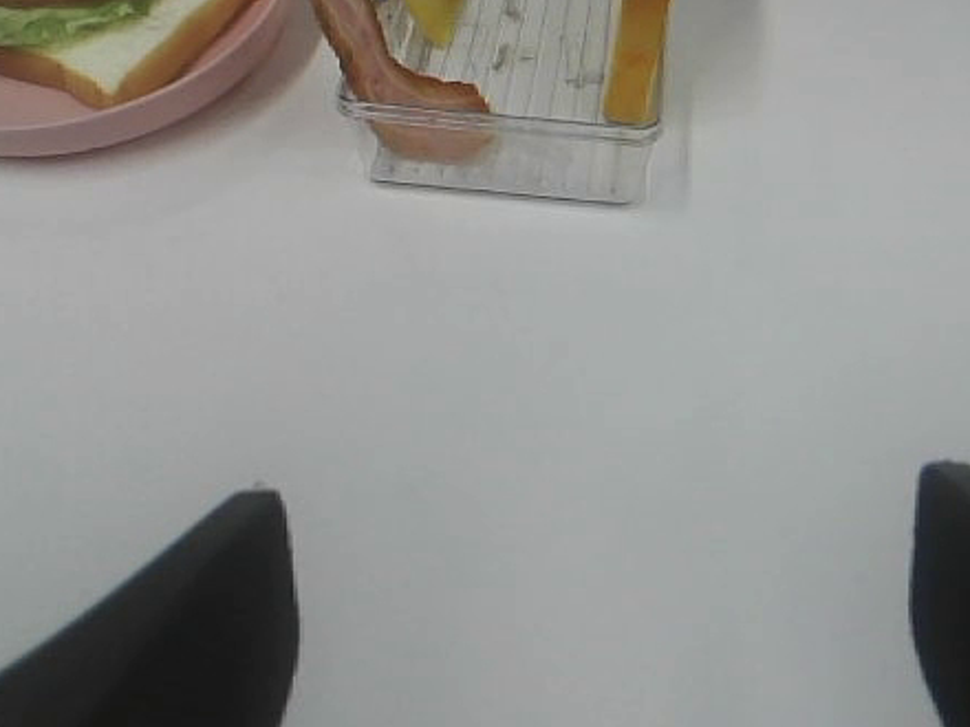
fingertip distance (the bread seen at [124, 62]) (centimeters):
43
